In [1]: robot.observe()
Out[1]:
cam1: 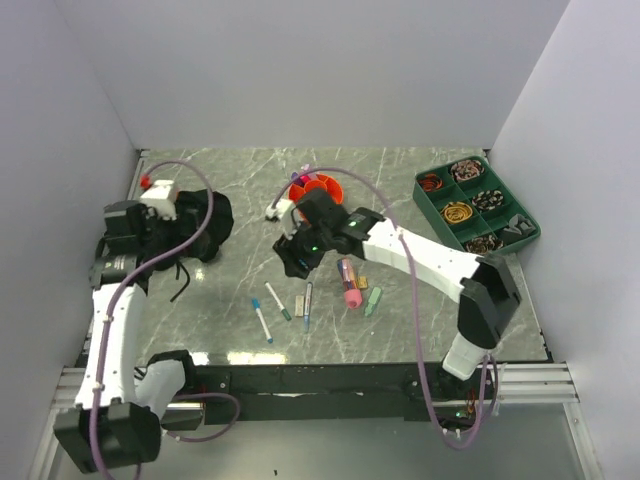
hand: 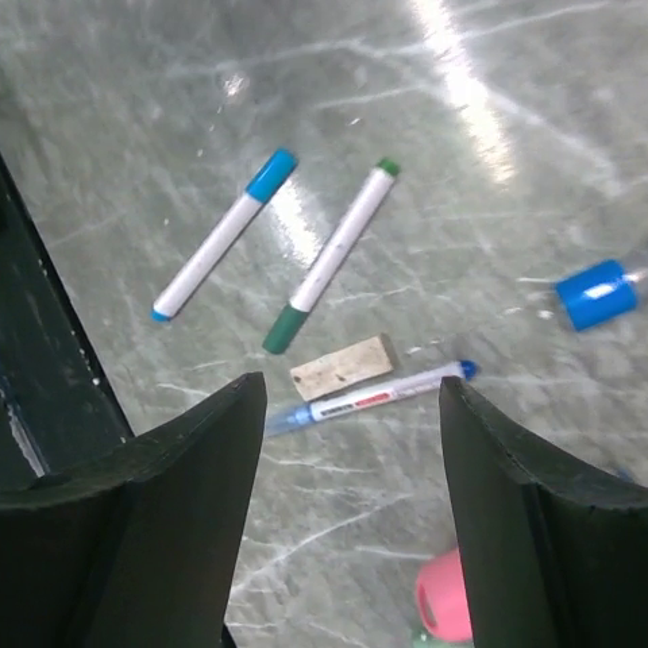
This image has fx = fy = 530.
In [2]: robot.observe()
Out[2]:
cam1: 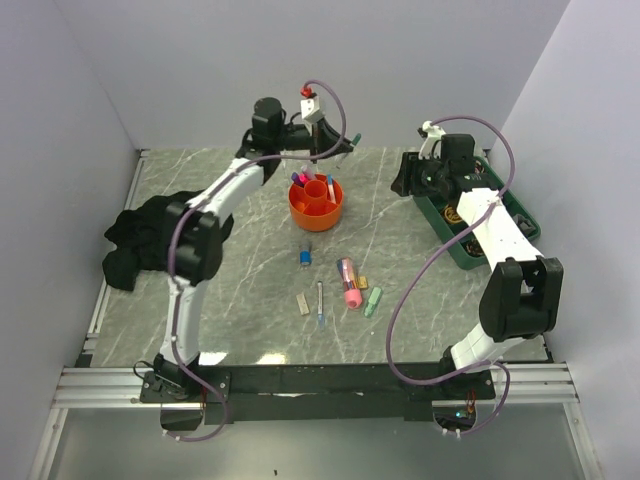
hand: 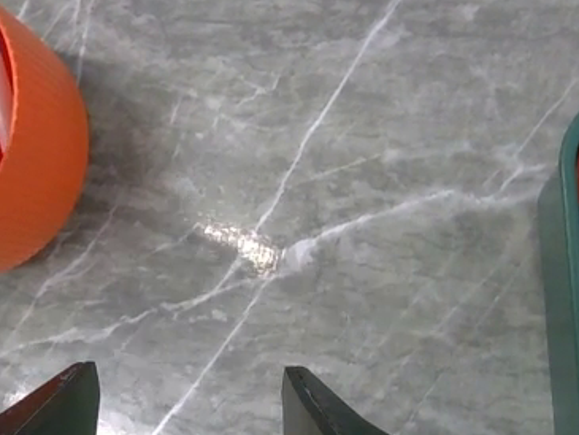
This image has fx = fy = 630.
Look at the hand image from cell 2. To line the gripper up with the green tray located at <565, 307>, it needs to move 14 centimetres right.
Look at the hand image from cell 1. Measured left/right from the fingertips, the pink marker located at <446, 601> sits 5 centimetres right.
